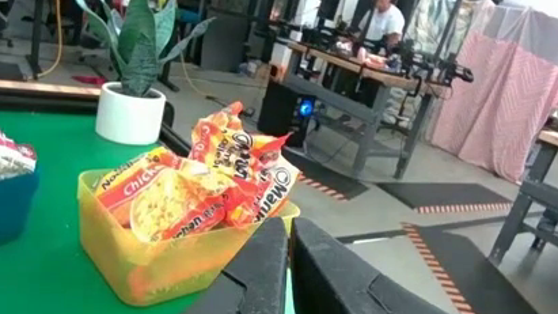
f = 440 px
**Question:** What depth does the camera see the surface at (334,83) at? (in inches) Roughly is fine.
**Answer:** Around 151 in.

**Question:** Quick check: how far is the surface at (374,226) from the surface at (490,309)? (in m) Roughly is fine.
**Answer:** Close to 0.81 m.

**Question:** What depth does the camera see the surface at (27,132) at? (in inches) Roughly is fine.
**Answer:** Depth: 24 in.

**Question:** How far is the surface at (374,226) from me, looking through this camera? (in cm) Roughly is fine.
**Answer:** Somewhere near 285 cm.

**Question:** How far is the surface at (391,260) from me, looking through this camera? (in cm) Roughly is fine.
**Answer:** 248 cm or so.

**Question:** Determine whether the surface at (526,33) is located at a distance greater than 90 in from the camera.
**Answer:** yes

